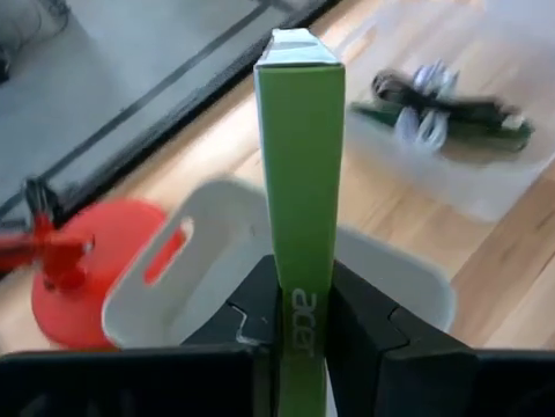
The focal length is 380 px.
* **camera depth of the spot at pixel (297, 295):** 8.3 cm.
* **the spot at pixel (0, 238) distance to camera:** 26.7 cm.
* **viewer distance to the spot at pixel (345, 280):** 8.7 cm.
* **the spot at pixel (71, 115) distance from viewpoint:** 204.7 cm.
* **distance to the spot at pixel (443, 82) minus distance to the spot at pixel (42, 366):** 32.3 cm.
